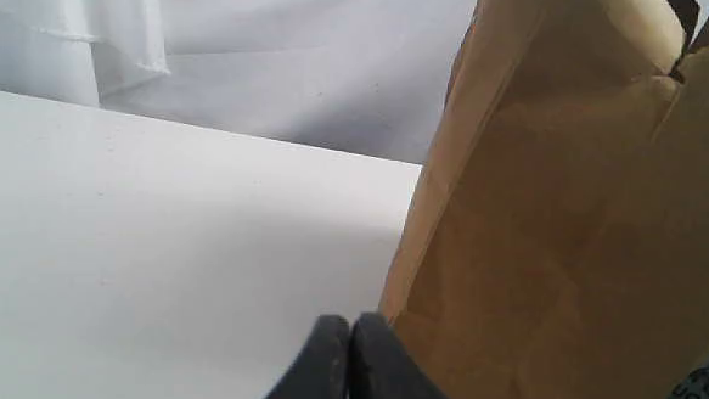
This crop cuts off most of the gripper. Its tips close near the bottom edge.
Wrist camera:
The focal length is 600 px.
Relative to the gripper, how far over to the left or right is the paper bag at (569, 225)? 89 mm right
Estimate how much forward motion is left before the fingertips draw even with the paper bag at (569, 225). 128 mm
